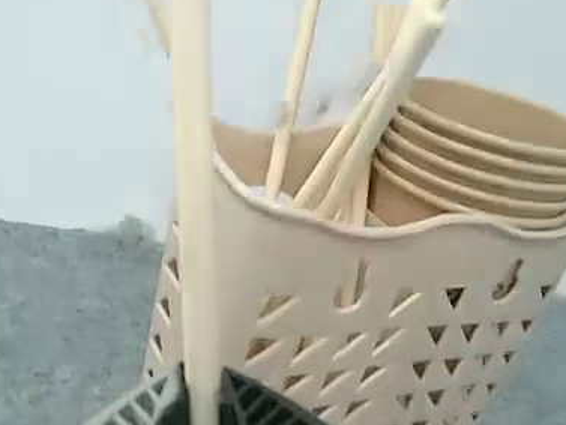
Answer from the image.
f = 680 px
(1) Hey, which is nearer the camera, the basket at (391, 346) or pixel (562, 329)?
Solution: basket at (391, 346)
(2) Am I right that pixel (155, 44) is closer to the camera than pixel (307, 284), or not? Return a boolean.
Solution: False
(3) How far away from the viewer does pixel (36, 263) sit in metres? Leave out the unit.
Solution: 0.412
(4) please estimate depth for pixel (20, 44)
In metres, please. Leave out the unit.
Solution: 0.417
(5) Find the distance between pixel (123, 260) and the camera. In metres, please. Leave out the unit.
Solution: 0.443
